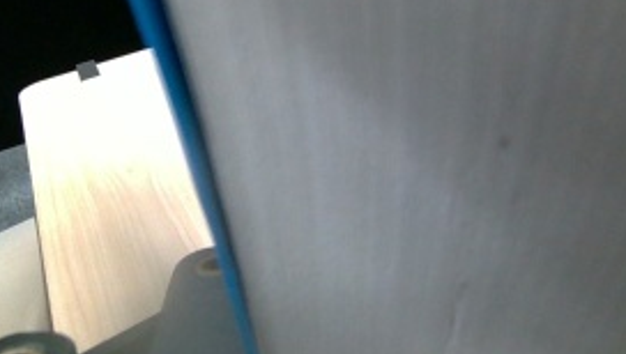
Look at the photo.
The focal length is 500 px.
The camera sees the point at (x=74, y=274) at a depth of 33.1cm.
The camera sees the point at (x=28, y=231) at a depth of 43.4cm.
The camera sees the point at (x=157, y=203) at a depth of 37.6cm.
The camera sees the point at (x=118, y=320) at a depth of 29.7cm.
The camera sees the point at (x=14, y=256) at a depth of 41.2cm.
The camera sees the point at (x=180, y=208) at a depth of 36.7cm.
